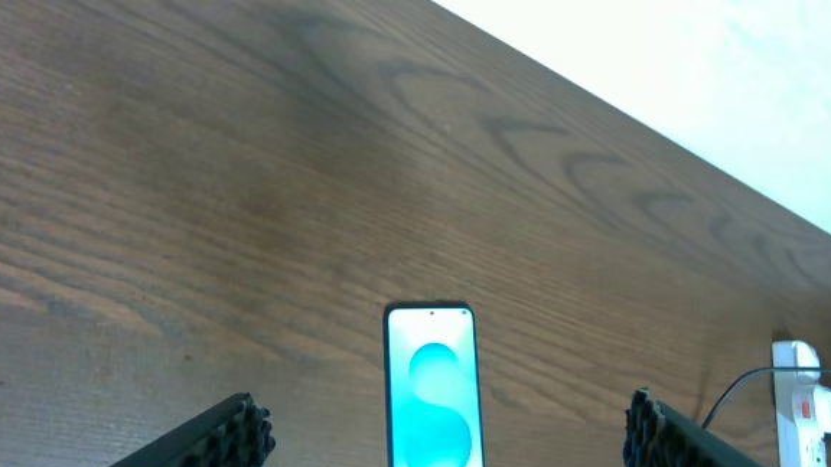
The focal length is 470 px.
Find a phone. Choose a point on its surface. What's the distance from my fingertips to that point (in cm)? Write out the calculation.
Where the fingertips would meet: pixel (446, 425), depth ≈ 9.5 cm
Phone: pixel (429, 329), depth ≈ 35.8 cm
Ahead = object depth - fingertip depth = 35.8 - 9.5 = 26.3 cm
Right of the fingertips ≈ -1.6 cm
Down from the fingertips ≈ 1.9 cm
Distance = sqrt(ahead^2 + right^2 + down^2) = sqrt(26.3^2 + (-1.6)^2 + 1.9^2) = 26.4 cm
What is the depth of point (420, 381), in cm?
34.7
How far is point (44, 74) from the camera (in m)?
0.284
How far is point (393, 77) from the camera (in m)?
0.404
